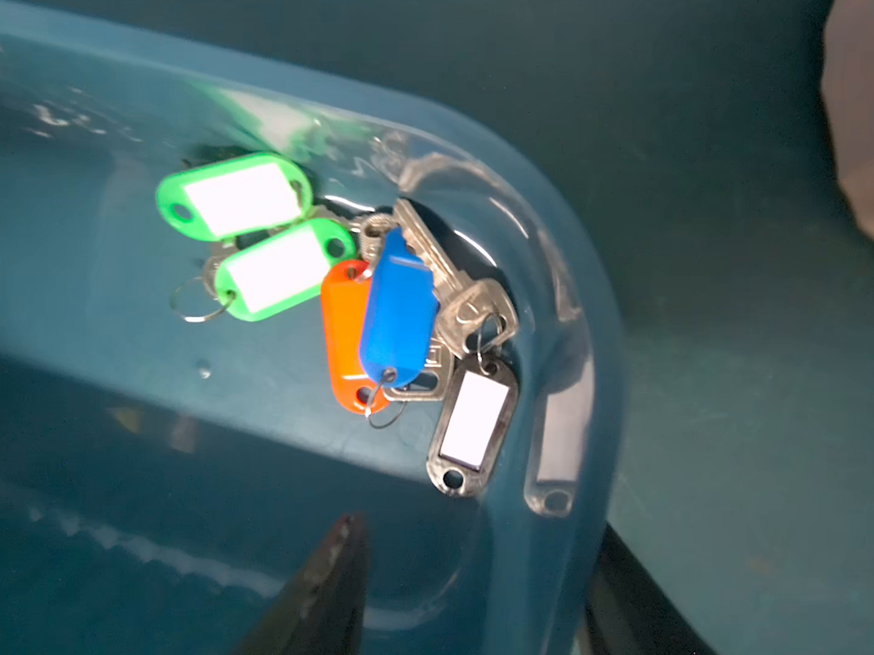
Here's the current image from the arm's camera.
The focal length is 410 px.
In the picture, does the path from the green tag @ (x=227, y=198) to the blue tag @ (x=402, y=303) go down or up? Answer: Down.
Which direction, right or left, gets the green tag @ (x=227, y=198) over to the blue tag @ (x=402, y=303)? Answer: Right.
